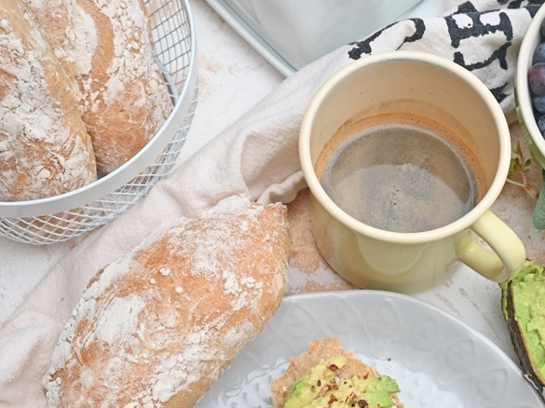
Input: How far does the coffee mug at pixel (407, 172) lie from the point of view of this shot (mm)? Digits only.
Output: 607
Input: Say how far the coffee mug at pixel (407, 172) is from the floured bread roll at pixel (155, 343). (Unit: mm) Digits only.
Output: 145
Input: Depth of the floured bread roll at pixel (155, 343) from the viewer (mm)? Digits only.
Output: 565
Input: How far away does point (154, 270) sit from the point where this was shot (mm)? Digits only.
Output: 571
